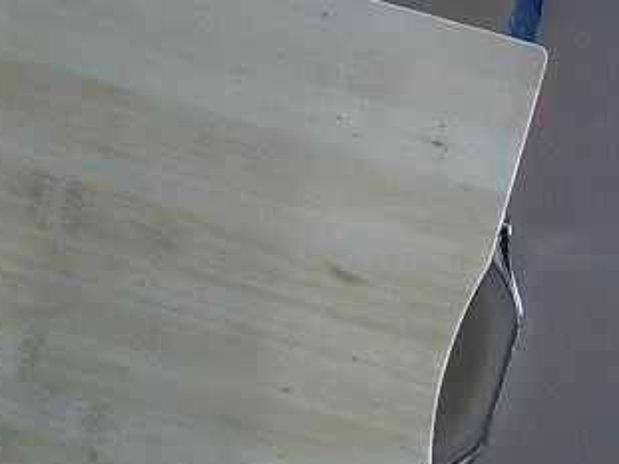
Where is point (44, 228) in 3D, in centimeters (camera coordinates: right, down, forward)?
(-9.7, -0.2, 35.1)

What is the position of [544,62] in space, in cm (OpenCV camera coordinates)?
(8.6, -6.2, 32.9)

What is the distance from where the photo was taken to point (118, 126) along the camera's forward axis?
0.34 meters

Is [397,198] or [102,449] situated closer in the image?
[397,198]

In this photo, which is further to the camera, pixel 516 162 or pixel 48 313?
pixel 48 313

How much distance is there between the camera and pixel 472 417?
0.35 metres

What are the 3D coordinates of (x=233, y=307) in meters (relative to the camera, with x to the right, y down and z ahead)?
(-0.028, 0.028, 0.348)

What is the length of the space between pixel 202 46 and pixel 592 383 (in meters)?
0.19

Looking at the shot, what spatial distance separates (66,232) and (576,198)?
0.19m

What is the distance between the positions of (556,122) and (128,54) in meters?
0.16

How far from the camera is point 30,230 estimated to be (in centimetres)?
35.2

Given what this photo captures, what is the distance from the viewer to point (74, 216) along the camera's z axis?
0.35 m

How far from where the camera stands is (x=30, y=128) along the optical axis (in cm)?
34.7

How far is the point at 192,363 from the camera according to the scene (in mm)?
352

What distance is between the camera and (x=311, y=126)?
33.7 cm

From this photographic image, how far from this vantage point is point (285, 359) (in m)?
0.35

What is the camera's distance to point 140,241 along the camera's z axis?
1.142ft

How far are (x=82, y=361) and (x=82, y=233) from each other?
0.157ft

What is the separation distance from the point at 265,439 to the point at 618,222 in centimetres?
15.6

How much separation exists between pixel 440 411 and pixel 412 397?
14mm

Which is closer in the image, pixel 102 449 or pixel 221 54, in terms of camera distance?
pixel 221 54
